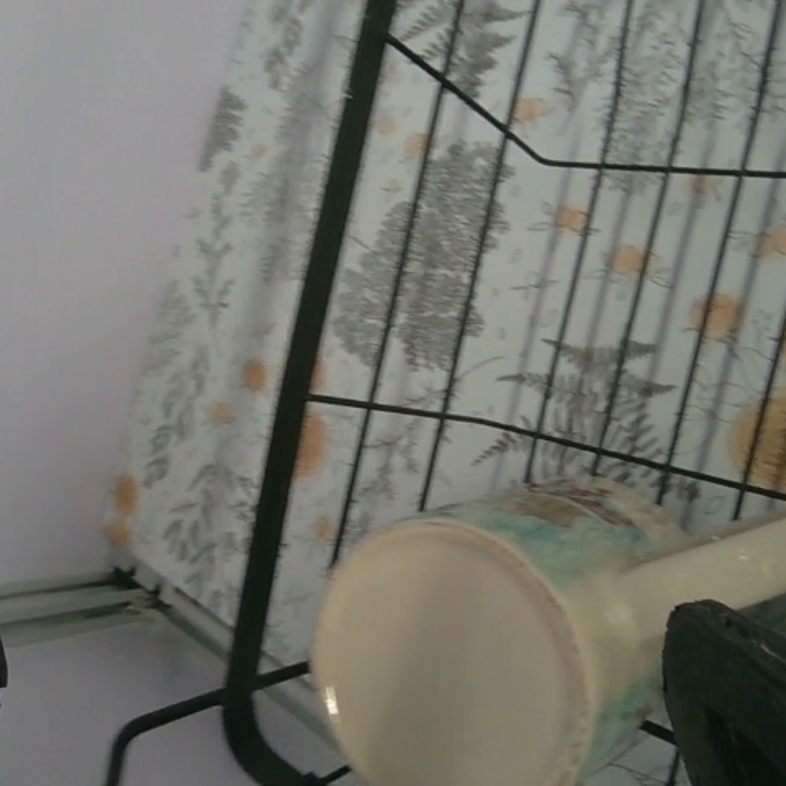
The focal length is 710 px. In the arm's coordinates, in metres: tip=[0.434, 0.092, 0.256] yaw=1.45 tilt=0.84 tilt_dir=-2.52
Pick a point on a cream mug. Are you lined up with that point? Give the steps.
Cream mug: at (472, 657)
Going straight down, the gripper lands at: (562, 578)
Gap right in the image ≈ -0.020 m
Gap up in the image ≈ -0.019 m
Image right, in the arm's axes = (cos(yaw), sin(yaw)) = (cos(1.45), sin(1.45)) = (0.121, 0.993)
Image up, in the arm's axes = (-sin(yaw), cos(yaw)) = (-0.993, 0.121)
Move = gap right · image right + gap up · image up = -0.020 · (0.121, 0.993) + (-0.019) · (-0.993, 0.121) = (0.016, -0.022) m
New position = tip + move = (0.434, 0.092) + (0.016, -0.022) = (0.450, 0.070) m
Length of the move = √(0.016² + (-0.022)²) = 0.027 m
Lined up (within 0.02 m)? 0.027 ≥ 0.02, so no
